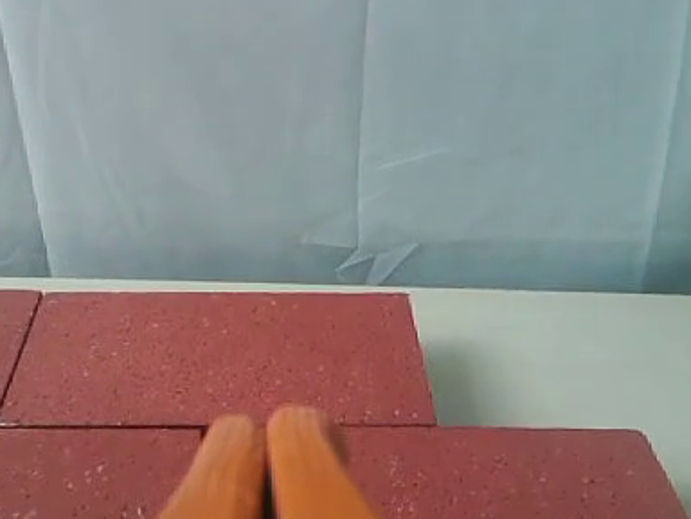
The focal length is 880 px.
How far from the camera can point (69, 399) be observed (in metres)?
0.485

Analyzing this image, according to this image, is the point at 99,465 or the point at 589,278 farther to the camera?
the point at 589,278

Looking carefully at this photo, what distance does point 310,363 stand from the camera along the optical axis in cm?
52.5

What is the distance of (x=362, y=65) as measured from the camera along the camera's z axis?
24.15 inches

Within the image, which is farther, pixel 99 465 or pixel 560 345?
pixel 560 345

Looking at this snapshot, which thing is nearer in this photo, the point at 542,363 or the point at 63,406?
the point at 63,406

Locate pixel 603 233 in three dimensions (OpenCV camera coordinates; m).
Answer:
(0.192, -0.020, 0.684)

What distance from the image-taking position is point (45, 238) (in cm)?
68.9

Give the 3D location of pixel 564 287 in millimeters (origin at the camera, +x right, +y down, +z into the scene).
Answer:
(170, 22, 713)

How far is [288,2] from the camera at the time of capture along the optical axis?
1.933ft

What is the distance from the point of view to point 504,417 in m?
0.568

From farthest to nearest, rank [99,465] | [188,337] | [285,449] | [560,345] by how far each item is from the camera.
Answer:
[560,345] → [188,337] → [99,465] → [285,449]

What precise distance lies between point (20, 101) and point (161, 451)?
0.311 meters

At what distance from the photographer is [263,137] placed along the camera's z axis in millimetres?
647

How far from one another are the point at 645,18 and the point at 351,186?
22.6cm

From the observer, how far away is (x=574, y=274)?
706 millimetres

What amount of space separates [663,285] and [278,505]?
664 mm

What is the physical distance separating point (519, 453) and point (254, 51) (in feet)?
1.044

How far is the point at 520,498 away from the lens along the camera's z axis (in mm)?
451

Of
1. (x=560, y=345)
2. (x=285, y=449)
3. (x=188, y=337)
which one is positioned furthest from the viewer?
(x=560, y=345)

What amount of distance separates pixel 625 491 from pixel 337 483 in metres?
0.399

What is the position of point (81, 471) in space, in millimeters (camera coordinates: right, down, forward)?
(-134, 108, 447)

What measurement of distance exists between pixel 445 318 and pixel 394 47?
0.642 ft
